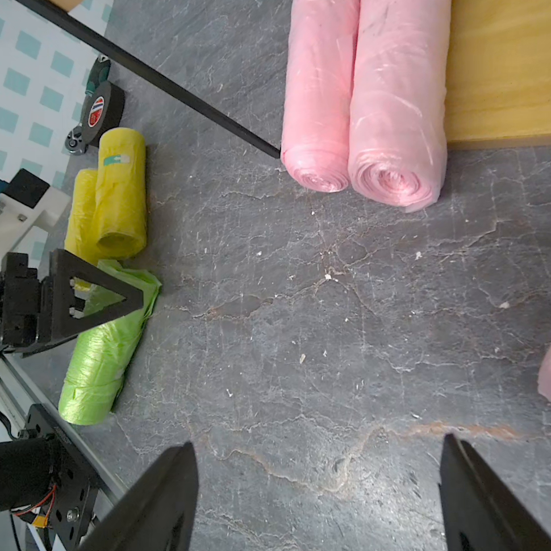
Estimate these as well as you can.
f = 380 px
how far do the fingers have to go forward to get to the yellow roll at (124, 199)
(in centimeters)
32.4
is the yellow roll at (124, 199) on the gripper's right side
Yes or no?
No.
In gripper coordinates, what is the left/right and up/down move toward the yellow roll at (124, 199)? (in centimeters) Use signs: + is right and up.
(-20.3, -4.0)
